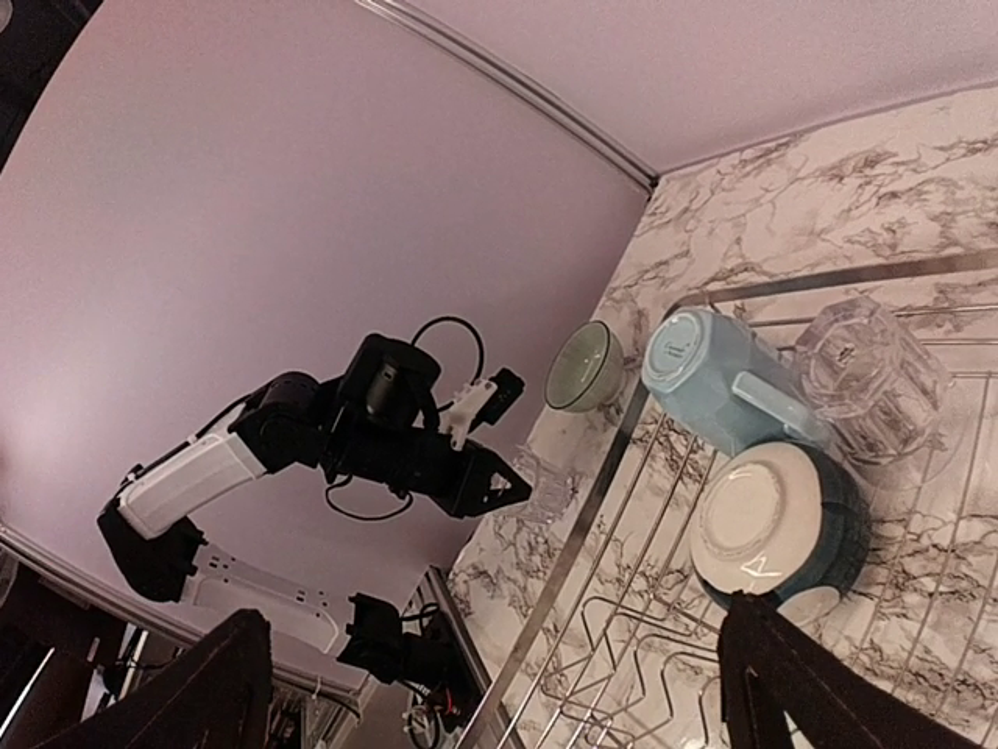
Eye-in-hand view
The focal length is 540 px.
Q1. Facing the lens head-on, would the light blue mug be off to your right or left?
A1. Left

Q2. Which side border of the image, right or left, has less space between it and the light blue mug?
A2. Right

